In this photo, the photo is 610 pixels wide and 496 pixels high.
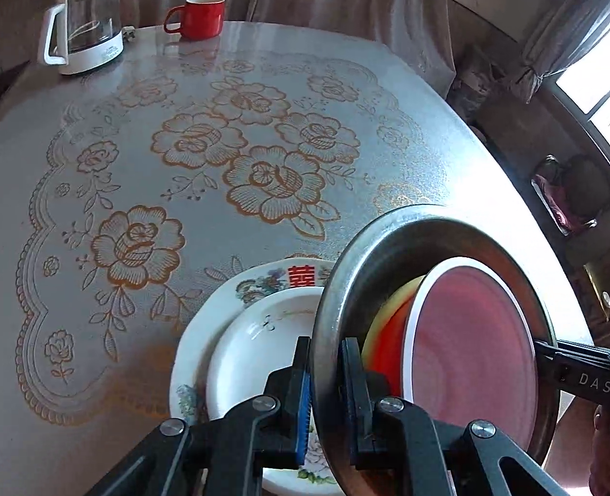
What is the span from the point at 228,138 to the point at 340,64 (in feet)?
1.17

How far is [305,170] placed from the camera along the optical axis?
0.34 m

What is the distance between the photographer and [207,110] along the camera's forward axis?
35.2 cm

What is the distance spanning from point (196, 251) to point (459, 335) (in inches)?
8.48

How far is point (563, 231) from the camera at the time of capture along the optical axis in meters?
1.32

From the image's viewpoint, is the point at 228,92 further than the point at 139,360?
Yes

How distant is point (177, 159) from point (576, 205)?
2.38m

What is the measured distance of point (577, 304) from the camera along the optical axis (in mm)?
374

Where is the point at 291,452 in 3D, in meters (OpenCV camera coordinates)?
(-0.004, 0.051, 0.062)

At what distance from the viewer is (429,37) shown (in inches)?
56.96

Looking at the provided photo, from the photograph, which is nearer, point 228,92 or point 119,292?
point 119,292

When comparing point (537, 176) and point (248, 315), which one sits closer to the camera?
point (248, 315)

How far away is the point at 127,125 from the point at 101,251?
0.602 ft

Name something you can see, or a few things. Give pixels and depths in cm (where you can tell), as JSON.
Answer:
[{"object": "desk", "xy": [87, 326], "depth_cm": 18.9}, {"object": "stacked plates", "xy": [243, 355], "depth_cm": 19.4}, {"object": "red mug", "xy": [197, 17]}, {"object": "metal basin", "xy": [379, 239], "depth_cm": 13.3}]

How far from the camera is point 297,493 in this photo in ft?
0.44

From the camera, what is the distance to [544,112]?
157.8 centimetres

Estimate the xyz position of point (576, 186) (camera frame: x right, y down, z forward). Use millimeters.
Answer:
(1912, -491, 1439)

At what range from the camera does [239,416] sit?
72mm
